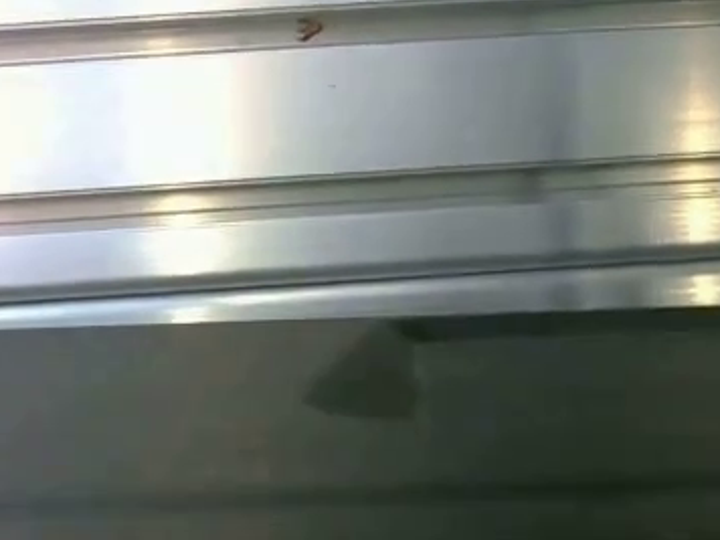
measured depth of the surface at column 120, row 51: 0.198 meters
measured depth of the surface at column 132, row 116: 0.198 meters
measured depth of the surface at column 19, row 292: 0.204 meters
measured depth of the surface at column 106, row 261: 0.204 meters
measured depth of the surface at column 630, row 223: 0.197 meters
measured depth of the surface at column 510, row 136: 0.194 meters
